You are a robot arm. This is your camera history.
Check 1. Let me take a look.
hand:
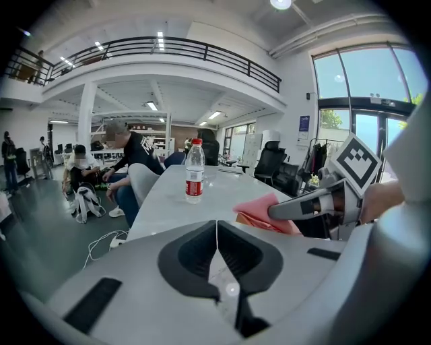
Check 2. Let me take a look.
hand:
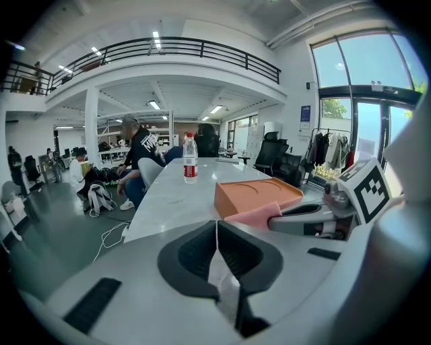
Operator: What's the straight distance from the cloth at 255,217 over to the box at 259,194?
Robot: 0.12 m
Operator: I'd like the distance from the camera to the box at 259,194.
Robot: 0.27 m
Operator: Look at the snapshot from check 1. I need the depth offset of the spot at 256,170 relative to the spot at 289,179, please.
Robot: -0.61 m
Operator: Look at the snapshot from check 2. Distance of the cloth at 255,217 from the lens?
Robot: 0.16 m
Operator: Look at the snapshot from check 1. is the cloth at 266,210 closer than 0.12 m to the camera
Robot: no
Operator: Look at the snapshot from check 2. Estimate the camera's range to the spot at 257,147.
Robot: 3.49 m
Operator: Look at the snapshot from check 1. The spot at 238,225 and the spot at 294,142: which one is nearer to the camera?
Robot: the spot at 238,225
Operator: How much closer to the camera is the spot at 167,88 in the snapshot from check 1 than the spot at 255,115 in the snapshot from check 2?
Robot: 1.61 m
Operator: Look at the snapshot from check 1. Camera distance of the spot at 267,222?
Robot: 0.16 m
